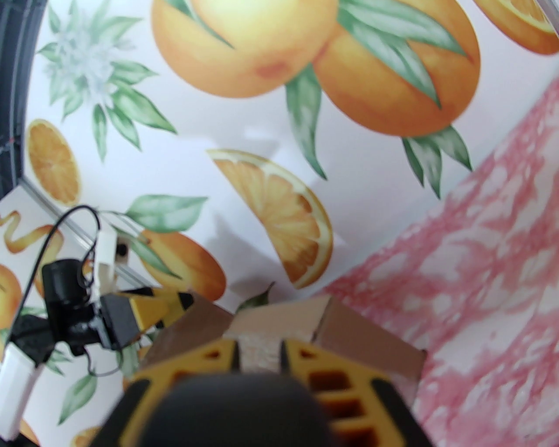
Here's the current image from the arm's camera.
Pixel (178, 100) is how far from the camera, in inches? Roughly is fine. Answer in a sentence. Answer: The estimated depth of pixel (178, 100) from the camera is 18 in.
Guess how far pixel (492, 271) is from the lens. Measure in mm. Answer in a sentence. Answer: From the viewpoint of this photo, pixel (492, 271) is 245 mm away.
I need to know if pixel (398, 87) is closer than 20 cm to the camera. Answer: no
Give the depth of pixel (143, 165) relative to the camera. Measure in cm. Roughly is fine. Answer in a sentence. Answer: In camera coordinates, pixel (143, 165) has a depth of 58 cm.
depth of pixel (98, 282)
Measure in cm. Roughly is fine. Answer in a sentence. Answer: Pixel (98, 282) is at a depth of 31 cm.
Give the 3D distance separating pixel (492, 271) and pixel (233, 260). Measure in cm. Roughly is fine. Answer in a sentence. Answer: As the crow flies, pixel (492, 271) to pixel (233, 260) is 54 cm.
